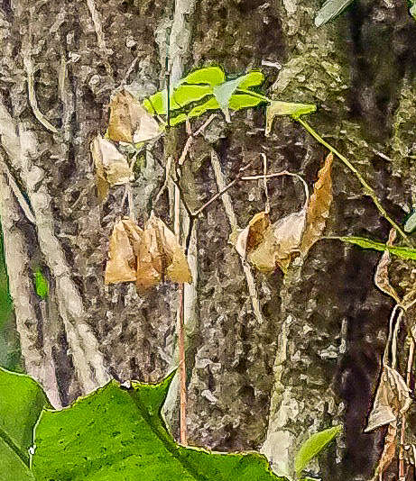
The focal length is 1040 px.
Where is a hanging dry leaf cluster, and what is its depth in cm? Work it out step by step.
Location: (288, 229)
Opposite edges: (250, 262), (331, 190)
Size in the image = √((331 − 250)² + (262 − 190)²) = 108 px
Real size ≈ 8.0 cm
Depth = focal length × real size / size in the image = 1040 × 8.0 / 108 = 77.0 cm
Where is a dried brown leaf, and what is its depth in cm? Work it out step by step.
Location: (318, 207)
Opposite edges: (305, 255), (331, 153)
Size in the image = √((331 − 305)² + (255 − 153)²) = 105 px
Real size ≈ 7.8 cm
Depth = focal length × real size / size in the image = 1040 × 7.8 / 105 = 77.3 cm
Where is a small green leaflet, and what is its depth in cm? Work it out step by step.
Location: (233, 86)
Opposite edges: (217, 101), (261, 72)
Size in the image = √((261 − 217)² + (101 − 72)²) = 53 px
Real size ≈ 3.5 cm
Depth = focal length × real size / size in the image = 1040 × 3.5 / 53 = 68.7 cm
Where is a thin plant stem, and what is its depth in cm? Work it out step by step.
Location: (181, 371)
Opposite edges: (181, 285), (183, 445)
Size in the image = √((183 − 181)² + (445 − 285)²) = 160 px
Real size ≈ 12.2 cm
Depth = focal length × real size / size in the image = 1040 × 12.2 / 160 = 79.3 cm
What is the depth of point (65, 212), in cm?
97.1
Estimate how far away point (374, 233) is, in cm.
84.2
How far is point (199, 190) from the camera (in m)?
0.890
